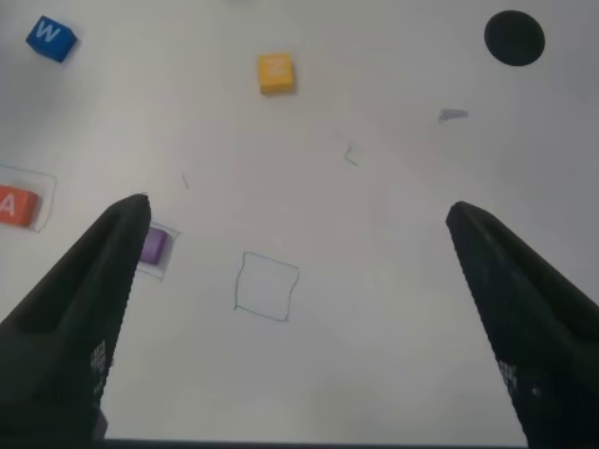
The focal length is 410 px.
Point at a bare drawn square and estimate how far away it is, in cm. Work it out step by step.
Location: (267, 278)
Edge pixels: (258, 314), (273, 260)
Apparent size = √((273 - 258)² + (314 - 260)²) = 56 px
Physical size ≈ 4.7 cm
Depth = focal length · physical size / apparent size = 410 · 4.7 / 56 = 34.4 cm
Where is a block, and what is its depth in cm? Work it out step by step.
Location: (51, 39)
Edge pixels: (42, 54), (62, 24)
Apparent size = √((62 - 42)² + (54 - 24)²) = 36 px
Physical size ≈ 3.2 cm
Depth = focal length · physical size / apparent size = 410 · 3.2 / 36 = 36.4 cm
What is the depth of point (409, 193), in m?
0.361
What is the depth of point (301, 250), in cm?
35.1
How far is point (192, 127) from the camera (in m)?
0.364
